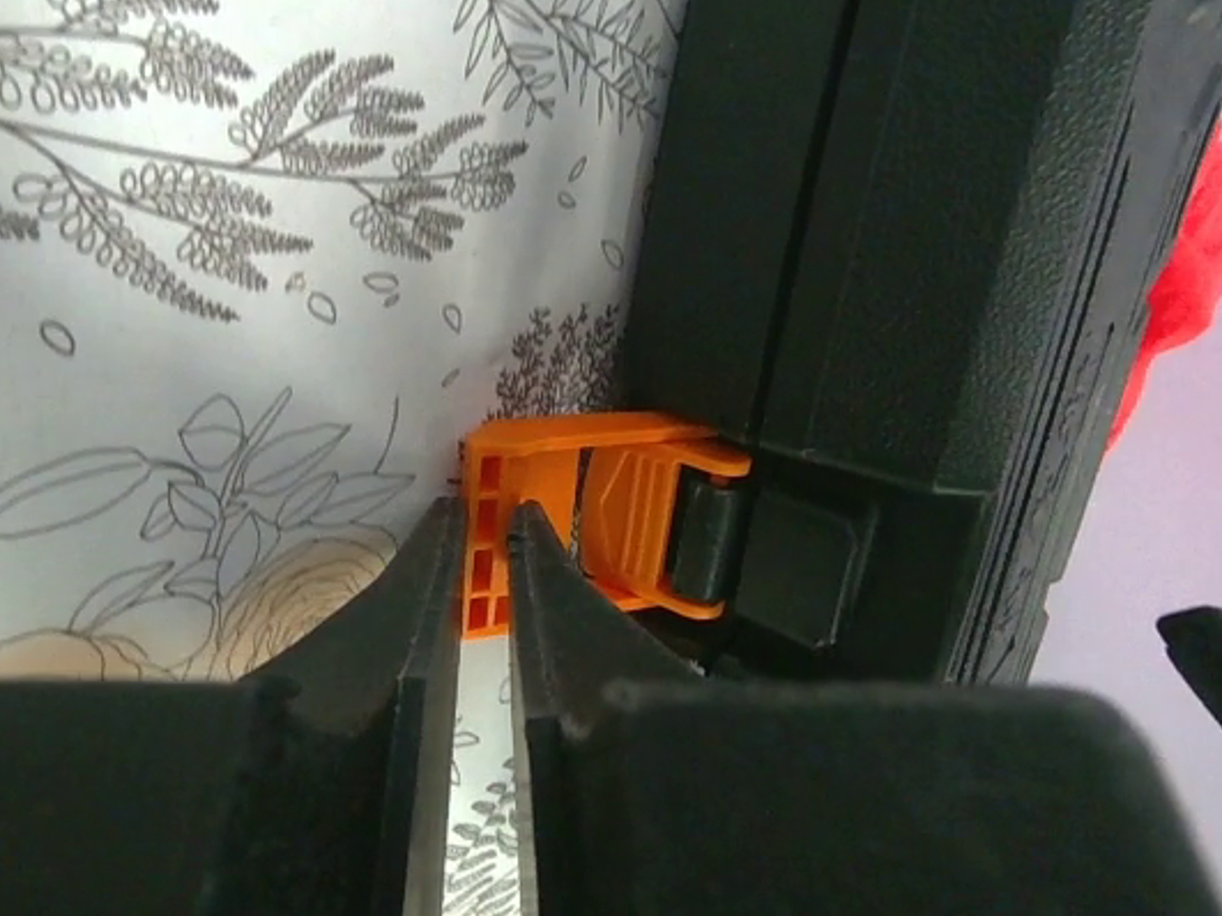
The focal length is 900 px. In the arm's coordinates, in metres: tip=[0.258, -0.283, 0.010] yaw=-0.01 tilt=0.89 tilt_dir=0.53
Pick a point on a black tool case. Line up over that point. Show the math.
Black tool case: pixel (949, 86)
Going straight down, the gripper lands at: (459, 507)
Gap right in the image ~ 0.048 m
Gap up in the image ~ 0.068 m
Image right, in the arm's axes = (cos(yaw), sin(yaw)) = (cos(-0.01), sin(-0.01)) = (1.000, -0.010)
Image up, in the arm's axes = (-sin(yaw), cos(yaw)) = (0.010, 1.000)
Move = gap right * image right + gap up * image up = 0.048 * (1.000, -0.010) + 0.068 * (0.010, 1.000) = (0.049, 0.068) m
New position = tip + move = (0.258, -0.283) + (0.049, 0.068) = (0.307, -0.215) m
Distance to move = sqrt(0.049**2 + 0.068**2) = 0.084 m
Lined up to begin with (within 0.02 m)? 0.084 >= 0.02, so no
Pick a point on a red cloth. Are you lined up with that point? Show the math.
Red cloth: pixel (1190, 286)
Going straight down, the gripper lands at: (459, 507)
Gap right in the image ~ 0.439 m
Gap up in the image ~ -0.055 m, after correcting for the viewing angle (in raw pixels, the point is above the landing spot)
Image right, in the arm's axes = (cos(yaw), sin(yaw)) = (cos(-0.01), sin(-0.01)) = (1.000, -0.010)
Image up, in the arm's axes = (-sin(yaw), cos(yaw)) = (0.010, 1.000)
Move = gap right * image right + gap up * image up = 0.439 * (1.000, -0.010) + (-0.055) * (0.010, 1.000) = (0.438, -0.059) m
New position = tip + move = (0.258, -0.283) + (0.438, -0.059) = (0.696, -0.342) m
Distance to move = sqrt(0.438**2 + (-0.059)**2) = 0.442 m
Lined up (within 0.02 m)? 0.442 >= 0.02, so no
